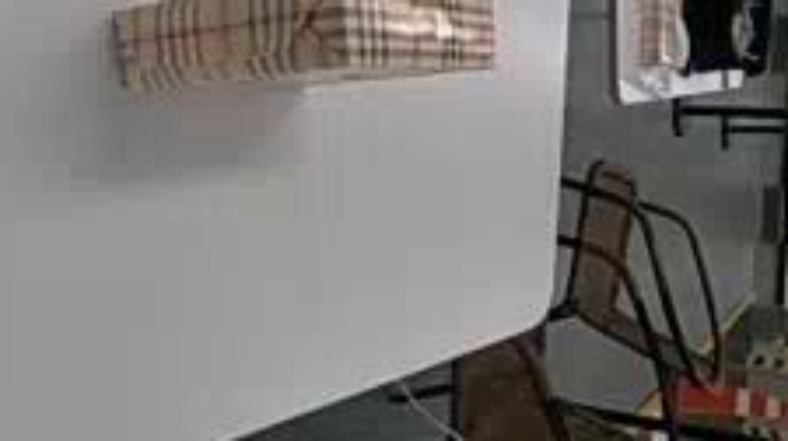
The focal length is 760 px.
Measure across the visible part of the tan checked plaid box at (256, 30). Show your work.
Physical size ≈ 14.1 cm
Opposite edges: (116, 40), (493, 15)
Size in pixels = √((493 − 116)² + (40 − 15)²) = 378 px
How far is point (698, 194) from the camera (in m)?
5.811
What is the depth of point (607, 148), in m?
3.738
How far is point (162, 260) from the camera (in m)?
0.302
